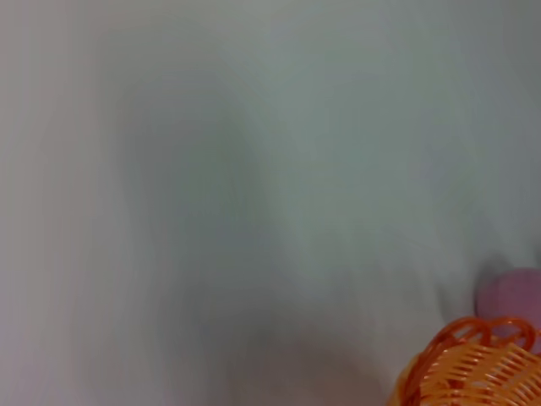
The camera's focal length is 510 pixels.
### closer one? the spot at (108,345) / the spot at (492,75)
spot at (108,345)

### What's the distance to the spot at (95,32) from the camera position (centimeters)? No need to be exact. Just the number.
26

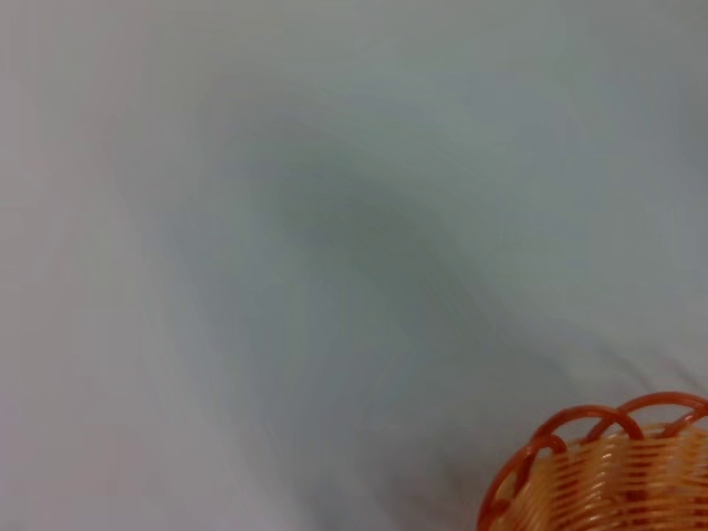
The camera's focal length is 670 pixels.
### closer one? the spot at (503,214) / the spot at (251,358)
spot at (251,358)

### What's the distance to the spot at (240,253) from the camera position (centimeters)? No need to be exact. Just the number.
26

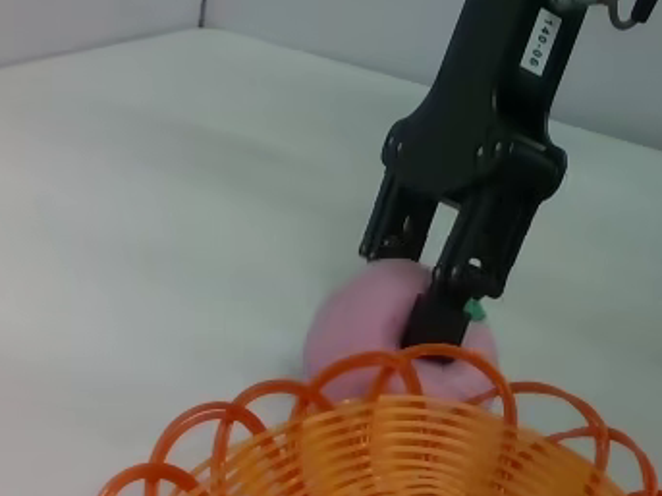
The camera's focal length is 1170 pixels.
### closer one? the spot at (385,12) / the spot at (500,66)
spot at (500,66)

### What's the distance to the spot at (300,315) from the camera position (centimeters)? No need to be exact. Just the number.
45

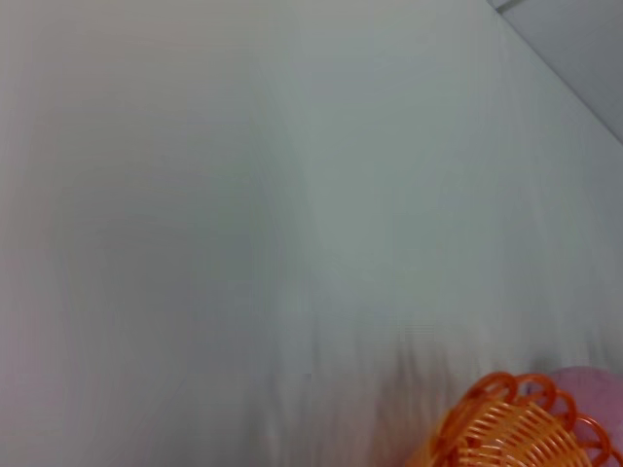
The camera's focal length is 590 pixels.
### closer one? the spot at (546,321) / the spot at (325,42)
spot at (325,42)

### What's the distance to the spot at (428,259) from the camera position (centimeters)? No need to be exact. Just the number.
29

